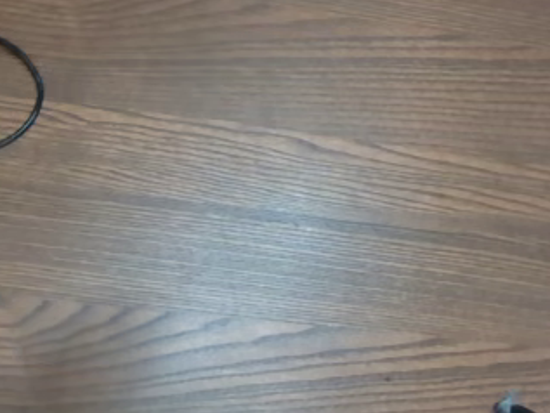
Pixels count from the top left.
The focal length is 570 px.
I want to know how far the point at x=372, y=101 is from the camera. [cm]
51.8 cm.

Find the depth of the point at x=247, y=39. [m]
0.506 m.

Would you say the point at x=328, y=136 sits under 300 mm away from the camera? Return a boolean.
False

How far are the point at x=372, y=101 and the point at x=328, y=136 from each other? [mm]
55 mm.

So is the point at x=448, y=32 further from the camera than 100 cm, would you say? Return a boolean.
False

